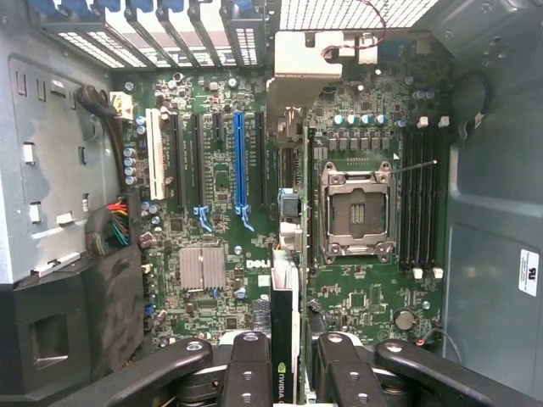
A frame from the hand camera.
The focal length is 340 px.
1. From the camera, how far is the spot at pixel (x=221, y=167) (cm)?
33.0 cm.
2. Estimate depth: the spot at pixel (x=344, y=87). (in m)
0.321 m.
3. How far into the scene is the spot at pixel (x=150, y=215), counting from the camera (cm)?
33.4 cm.
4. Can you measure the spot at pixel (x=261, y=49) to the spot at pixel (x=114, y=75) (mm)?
151 mm.
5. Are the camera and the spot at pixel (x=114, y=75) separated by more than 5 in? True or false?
True.
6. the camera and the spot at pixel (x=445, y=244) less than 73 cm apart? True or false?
True.
